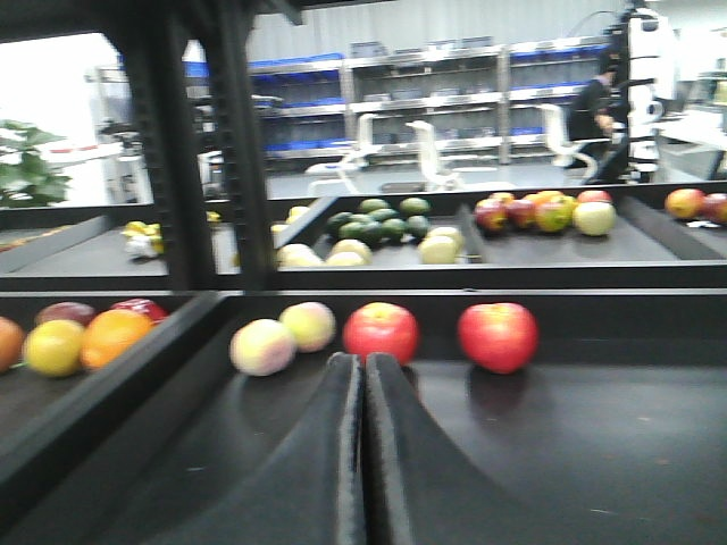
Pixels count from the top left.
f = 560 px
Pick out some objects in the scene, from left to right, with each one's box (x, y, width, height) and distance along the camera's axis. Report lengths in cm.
1. black display bin: [0, 293, 365, 252], 63.8 cm
2. black display bin: [0, 292, 219, 241], 57.1 cm
3. yellow fruit: [24, 320, 60, 57], 79.5 cm
4. orange fruit: [81, 309, 73, 61], 79.1 cm
5. black display bin: [270, 184, 457, 106], 122.1 cm
6. red apple: [343, 302, 76, 64], 73.5 cm
7. red apple: [458, 302, 80, 73], 70.7 cm
8. red apple: [475, 199, 32, 34], 138.0 cm
9. red apple: [507, 199, 29, 30], 139.9 cm
10. red apple: [576, 190, 36, 13], 145.1 cm
11. red apple: [665, 188, 39, 32], 137.2 cm
12. red apple: [701, 193, 26, 32], 130.7 cm

